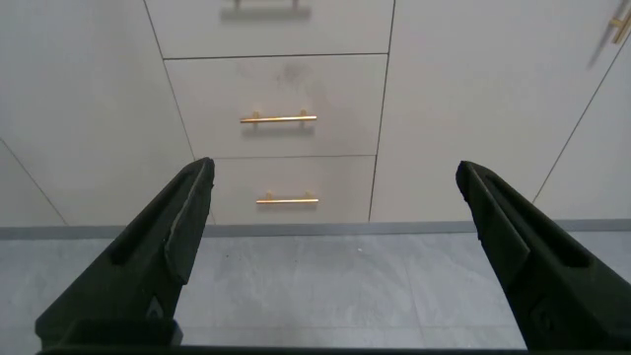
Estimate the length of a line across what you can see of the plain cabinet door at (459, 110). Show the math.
True span ≈ 40.3 cm
Endpoints: (385, 110), (583, 110)
Span in pixels = 583 - 385 = 198 px
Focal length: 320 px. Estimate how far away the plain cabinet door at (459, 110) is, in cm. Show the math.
Distance from the camera = focal length * true span / span in pixels = 320 * 40.3 / 198 = 65.1 cm
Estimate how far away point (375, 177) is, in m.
0.735
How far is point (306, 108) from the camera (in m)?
0.623
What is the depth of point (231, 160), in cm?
70.1
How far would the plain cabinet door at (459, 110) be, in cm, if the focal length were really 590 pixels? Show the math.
Distance from the camera = focal length * true span / span in pixels = 590 * 40.3 / 198 = 120.1 cm
